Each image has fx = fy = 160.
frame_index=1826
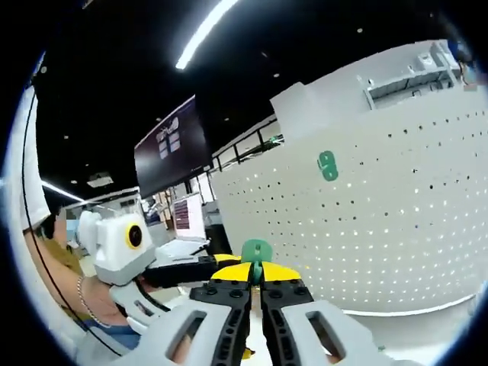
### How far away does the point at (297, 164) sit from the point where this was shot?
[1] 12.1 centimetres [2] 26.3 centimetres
2

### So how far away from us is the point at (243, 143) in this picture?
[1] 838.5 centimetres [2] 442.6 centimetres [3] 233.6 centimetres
2

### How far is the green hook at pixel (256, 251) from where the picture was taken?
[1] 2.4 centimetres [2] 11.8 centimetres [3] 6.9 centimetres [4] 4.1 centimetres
2

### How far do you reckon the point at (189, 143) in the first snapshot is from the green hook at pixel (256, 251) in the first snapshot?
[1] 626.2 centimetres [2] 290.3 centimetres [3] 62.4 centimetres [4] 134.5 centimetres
3

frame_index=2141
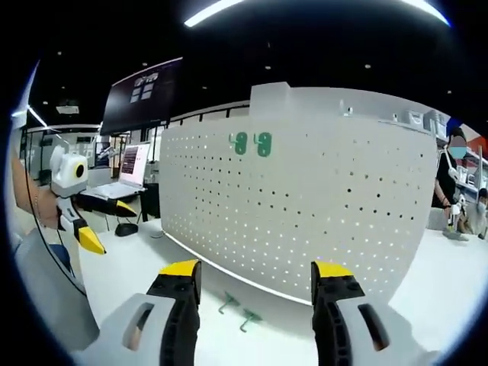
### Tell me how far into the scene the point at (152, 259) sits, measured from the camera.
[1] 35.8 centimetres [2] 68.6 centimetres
1

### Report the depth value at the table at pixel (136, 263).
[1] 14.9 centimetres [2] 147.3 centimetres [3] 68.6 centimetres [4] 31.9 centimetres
4

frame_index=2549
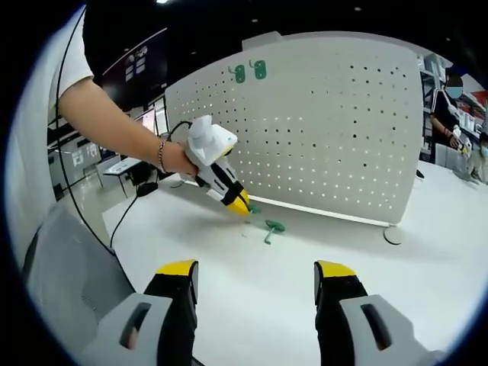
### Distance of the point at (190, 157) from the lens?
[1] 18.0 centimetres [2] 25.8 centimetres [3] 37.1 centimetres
2

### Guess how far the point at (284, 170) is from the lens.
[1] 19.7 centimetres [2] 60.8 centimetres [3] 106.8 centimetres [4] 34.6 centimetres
4

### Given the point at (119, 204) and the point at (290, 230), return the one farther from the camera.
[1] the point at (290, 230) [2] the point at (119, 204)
2

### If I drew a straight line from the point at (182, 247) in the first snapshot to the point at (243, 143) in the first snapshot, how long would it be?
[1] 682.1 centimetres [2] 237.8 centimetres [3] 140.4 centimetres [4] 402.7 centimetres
4

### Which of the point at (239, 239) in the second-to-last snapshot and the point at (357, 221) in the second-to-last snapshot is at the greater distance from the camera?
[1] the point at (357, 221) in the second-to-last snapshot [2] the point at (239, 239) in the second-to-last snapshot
2

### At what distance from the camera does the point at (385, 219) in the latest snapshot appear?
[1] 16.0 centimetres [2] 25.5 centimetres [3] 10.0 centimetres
2

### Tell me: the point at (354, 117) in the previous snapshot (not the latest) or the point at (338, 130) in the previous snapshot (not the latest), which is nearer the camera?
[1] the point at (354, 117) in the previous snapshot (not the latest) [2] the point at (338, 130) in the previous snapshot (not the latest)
2

